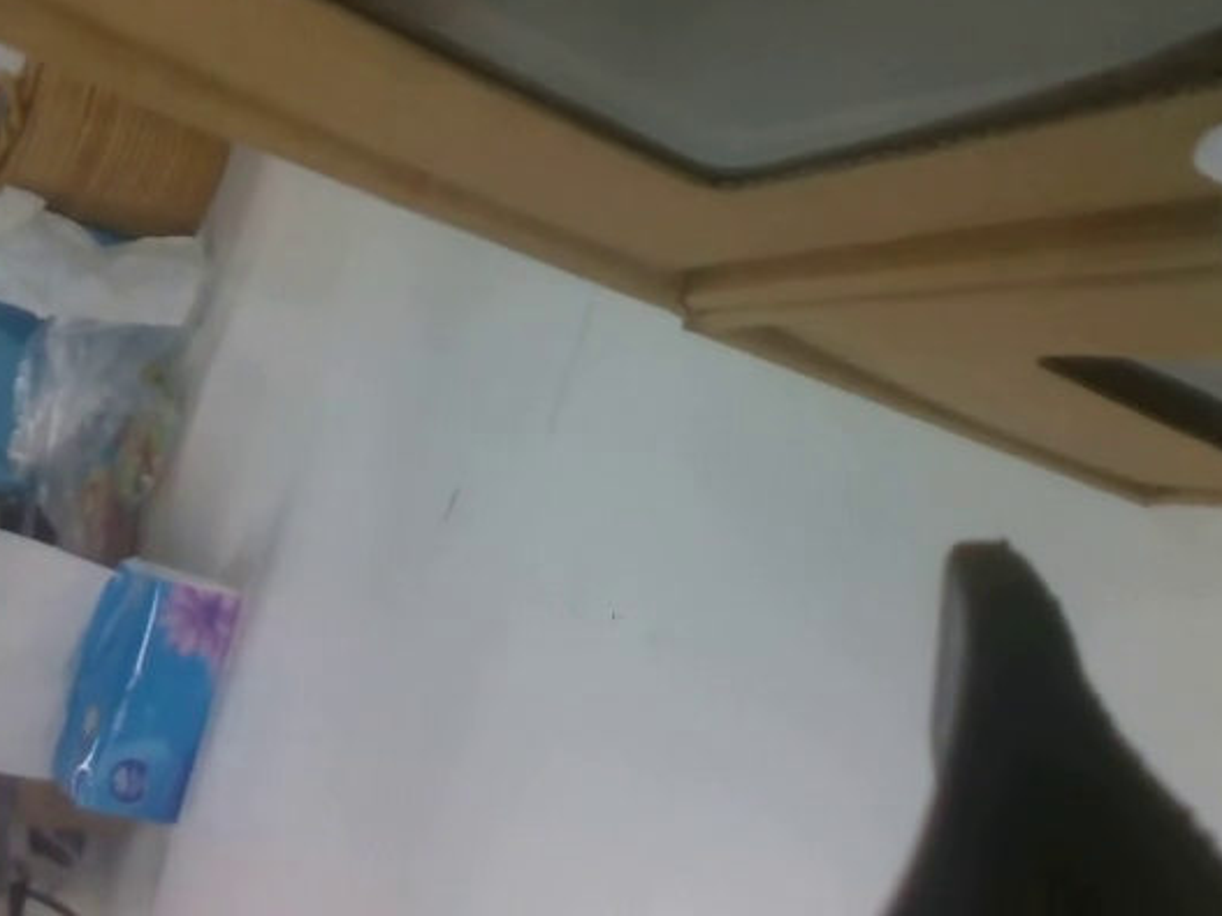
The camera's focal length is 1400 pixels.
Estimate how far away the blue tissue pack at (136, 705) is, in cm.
77.9
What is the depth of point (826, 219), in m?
0.211
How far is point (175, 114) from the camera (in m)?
0.214
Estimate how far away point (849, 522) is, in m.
0.441
